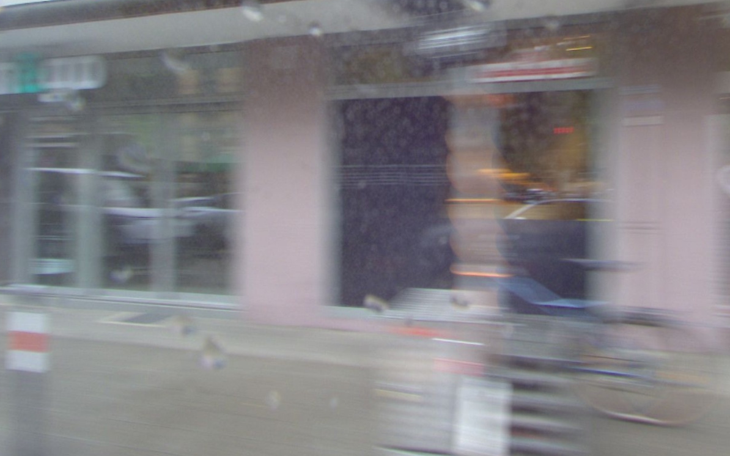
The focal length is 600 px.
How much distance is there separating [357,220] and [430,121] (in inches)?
48.4

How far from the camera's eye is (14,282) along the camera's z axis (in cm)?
880

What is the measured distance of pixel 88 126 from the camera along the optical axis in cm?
800

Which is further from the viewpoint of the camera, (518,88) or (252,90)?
(252,90)

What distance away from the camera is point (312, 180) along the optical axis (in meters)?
6.38

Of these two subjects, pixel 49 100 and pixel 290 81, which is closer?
pixel 290 81

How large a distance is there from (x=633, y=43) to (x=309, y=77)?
10.6 ft

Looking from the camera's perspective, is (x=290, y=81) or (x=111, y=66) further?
(x=111, y=66)

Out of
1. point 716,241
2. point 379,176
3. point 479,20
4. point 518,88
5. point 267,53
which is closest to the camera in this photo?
point 479,20

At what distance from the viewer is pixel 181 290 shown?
7.88 m

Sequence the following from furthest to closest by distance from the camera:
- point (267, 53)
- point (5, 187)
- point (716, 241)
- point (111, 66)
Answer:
point (5, 187)
point (111, 66)
point (267, 53)
point (716, 241)

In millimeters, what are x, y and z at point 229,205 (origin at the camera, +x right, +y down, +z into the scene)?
(-2767, -466, 12755)

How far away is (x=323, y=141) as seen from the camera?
6.31 metres

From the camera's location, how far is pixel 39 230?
26.7 ft

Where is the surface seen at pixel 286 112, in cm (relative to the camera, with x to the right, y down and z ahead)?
(-83, -119, 646)

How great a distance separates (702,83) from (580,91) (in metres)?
1.03

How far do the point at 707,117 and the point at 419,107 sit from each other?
2621mm

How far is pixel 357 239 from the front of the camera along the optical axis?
620 cm

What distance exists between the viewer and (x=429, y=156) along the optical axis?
19.2ft

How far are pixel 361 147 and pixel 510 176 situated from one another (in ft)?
9.05

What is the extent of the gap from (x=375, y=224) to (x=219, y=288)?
2.91 m

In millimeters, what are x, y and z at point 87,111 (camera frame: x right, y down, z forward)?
(-3307, -1354, 7493)

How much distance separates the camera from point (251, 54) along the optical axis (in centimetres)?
662
